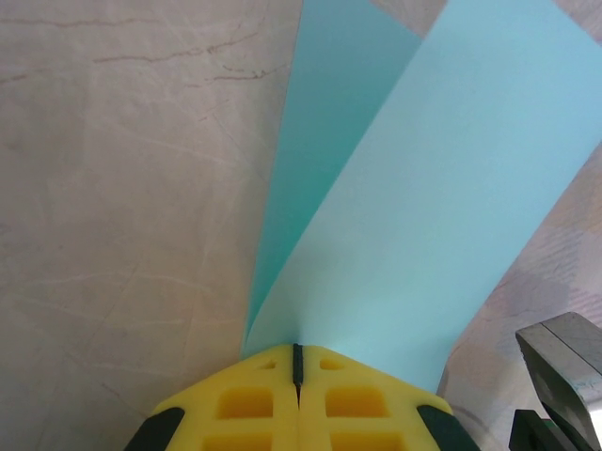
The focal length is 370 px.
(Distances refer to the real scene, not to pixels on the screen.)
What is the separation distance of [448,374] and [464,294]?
0.128 ft

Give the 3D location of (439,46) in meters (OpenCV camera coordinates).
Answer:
(0.040, -0.050, 0.102)

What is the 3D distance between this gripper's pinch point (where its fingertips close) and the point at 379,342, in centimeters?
3.6

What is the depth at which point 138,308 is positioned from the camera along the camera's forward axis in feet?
0.218

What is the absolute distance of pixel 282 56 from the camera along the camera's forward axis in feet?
0.240

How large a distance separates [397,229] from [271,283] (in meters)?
0.044

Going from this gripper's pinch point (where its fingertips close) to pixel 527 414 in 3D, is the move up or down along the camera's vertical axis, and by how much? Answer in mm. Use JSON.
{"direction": "down", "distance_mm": 54}

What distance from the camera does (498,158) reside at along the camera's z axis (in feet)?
0.450

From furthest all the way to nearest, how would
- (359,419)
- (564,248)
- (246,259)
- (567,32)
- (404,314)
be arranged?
1. (564,248)
2. (567,32)
3. (404,314)
4. (246,259)
5. (359,419)

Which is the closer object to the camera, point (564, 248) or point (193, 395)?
point (193, 395)

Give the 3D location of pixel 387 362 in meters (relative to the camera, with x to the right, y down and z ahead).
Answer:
(0.031, 0.045, 0.123)

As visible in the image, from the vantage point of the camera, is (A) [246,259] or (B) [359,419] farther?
(A) [246,259]

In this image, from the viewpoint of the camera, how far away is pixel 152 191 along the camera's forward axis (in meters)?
0.063

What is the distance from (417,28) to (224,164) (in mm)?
65

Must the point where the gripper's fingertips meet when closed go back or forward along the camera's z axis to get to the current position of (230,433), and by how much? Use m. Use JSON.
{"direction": "back", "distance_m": 0.036}

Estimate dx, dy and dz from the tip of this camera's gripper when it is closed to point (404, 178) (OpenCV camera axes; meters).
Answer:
(0.030, -0.049, 0.012)

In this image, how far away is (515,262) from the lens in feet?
0.593

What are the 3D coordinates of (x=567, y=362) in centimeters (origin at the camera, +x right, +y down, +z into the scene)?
(9.1, 4.5, 12.2)

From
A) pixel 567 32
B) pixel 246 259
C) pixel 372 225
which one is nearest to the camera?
pixel 246 259

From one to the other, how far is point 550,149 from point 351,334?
134 millimetres

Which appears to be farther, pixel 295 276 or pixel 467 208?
pixel 467 208

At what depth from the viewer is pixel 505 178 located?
14.6 cm

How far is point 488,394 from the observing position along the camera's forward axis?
0.202 m

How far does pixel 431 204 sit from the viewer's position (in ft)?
0.381

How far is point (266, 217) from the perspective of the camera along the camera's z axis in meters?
0.080

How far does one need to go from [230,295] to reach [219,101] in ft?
0.128

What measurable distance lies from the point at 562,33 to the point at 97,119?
178 millimetres
